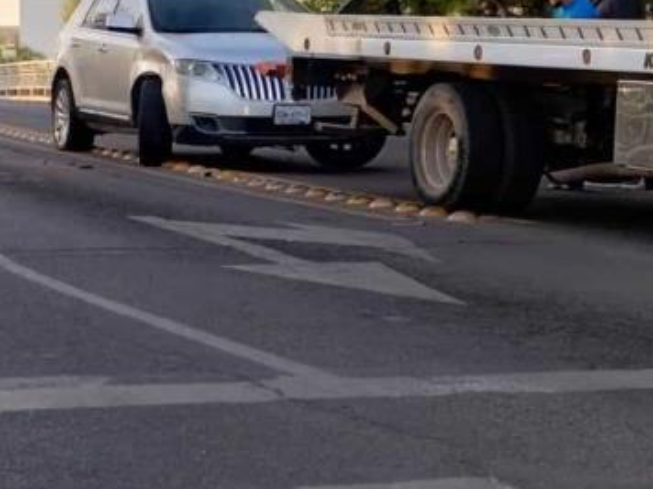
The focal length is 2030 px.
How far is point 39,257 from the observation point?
9850 millimetres

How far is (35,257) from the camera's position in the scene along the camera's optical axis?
984 centimetres

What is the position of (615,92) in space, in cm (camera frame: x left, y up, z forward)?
(-169, 89, 1202)

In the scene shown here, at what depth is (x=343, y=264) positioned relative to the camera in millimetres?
9884

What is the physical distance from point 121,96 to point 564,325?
10.3 metres

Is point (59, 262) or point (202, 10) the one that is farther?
point (202, 10)

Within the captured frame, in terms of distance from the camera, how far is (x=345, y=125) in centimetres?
1504

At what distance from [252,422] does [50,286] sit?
3090 millimetres

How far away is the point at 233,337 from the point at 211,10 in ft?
35.2

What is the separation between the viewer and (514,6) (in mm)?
31549

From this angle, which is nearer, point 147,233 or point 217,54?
point 147,233

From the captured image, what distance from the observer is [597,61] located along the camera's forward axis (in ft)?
37.7

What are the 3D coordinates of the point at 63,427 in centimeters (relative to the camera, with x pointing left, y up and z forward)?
(74, -52, 572)

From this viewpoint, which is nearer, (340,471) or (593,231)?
(340,471)

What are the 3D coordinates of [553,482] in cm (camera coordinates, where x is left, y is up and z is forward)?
(-57, -60, 517)

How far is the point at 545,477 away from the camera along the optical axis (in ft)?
17.2

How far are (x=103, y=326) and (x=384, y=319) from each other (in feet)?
3.78

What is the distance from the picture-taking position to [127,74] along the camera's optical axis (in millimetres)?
17686

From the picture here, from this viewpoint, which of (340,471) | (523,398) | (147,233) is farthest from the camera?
(147,233)

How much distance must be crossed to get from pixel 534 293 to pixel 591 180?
3.52m

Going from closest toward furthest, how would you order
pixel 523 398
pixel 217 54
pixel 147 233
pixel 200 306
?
pixel 523 398 < pixel 200 306 < pixel 147 233 < pixel 217 54

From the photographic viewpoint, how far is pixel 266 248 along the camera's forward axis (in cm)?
1055

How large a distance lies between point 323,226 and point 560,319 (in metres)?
3.78
